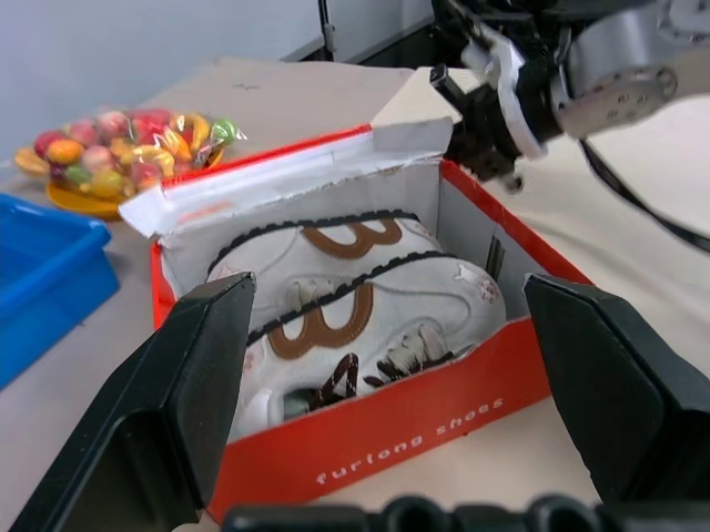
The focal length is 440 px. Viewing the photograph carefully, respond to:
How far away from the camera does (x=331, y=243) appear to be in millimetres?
246

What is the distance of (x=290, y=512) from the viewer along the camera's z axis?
0.050m

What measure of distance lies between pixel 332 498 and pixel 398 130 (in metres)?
0.220

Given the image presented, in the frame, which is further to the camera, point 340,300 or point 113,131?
point 113,131

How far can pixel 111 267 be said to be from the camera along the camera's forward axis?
0.331m

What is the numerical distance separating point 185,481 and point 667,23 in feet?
0.905

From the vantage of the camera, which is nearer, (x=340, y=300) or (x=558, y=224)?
(x=340, y=300)

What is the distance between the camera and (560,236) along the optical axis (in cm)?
32.4

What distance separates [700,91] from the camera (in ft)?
0.735

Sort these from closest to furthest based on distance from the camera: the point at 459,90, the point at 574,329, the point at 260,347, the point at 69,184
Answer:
1. the point at 574,329
2. the point at 260,347
3. the point at 459,90
4. the point at 69,184

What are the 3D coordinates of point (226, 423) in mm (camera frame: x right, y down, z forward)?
(-23, 28, 79)

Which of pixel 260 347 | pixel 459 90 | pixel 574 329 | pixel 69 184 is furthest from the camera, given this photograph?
pixel 69 184

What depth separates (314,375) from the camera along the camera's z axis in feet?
0.636

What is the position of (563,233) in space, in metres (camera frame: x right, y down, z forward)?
(0.158, -0.026, 0.327)

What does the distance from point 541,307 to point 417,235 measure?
164 millimetres

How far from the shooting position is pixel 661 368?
0.206 ft

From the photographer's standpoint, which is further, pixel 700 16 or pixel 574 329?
pixel 700 16

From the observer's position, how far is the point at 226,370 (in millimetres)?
80

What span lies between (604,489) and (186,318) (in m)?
0.076

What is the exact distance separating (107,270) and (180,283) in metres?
0.104

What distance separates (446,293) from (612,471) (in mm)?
147

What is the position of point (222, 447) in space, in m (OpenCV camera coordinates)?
(-0.023, 0.032, 0.077)

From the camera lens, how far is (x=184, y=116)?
17.37 inches
